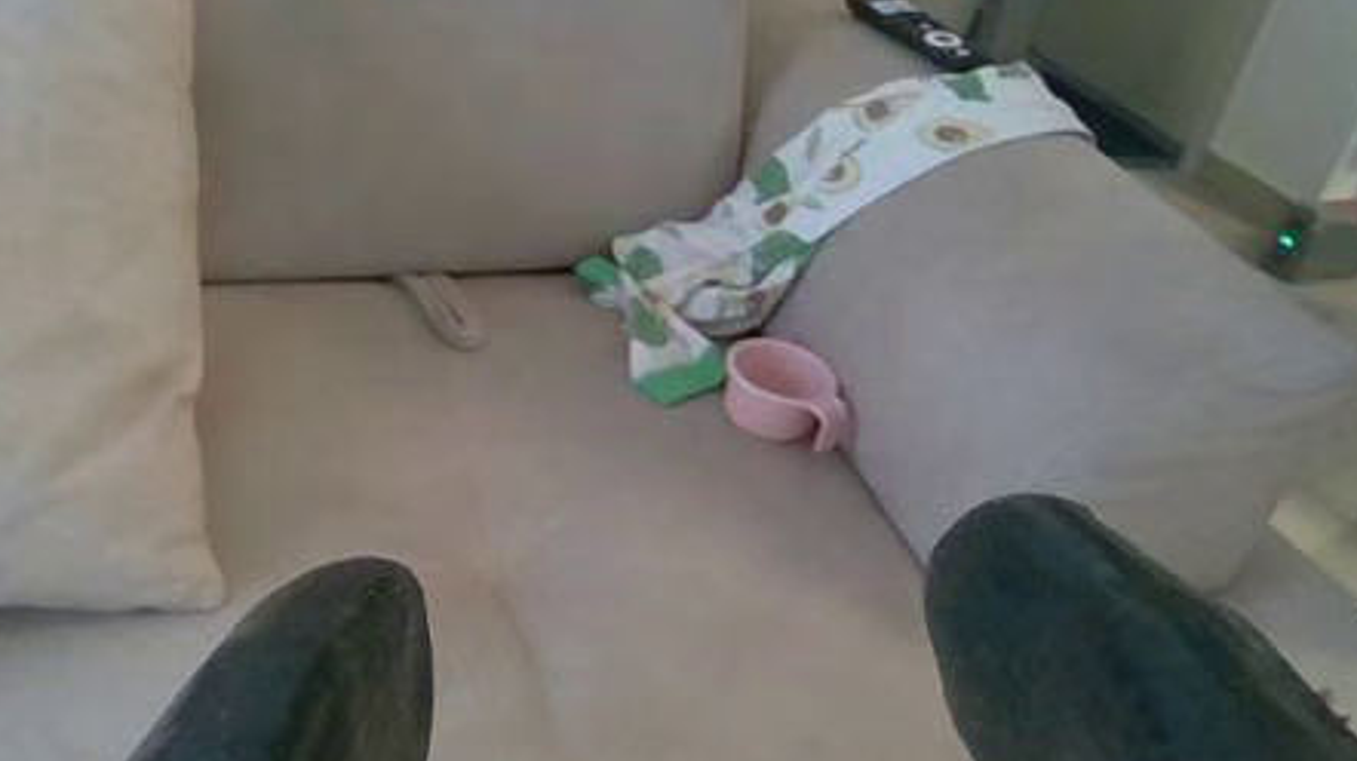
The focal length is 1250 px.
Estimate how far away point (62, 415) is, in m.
0.650
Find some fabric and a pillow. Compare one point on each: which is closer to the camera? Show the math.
Fabric: pixel (704, 280), depth ≈ 96.5 cm
Pillow: pixel (1033, 329), depth ≈ 78.1 cm
Compare the depths: 78.1 < 96.5
Closer: pillow
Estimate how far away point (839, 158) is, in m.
0.940
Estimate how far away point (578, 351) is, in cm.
93.6
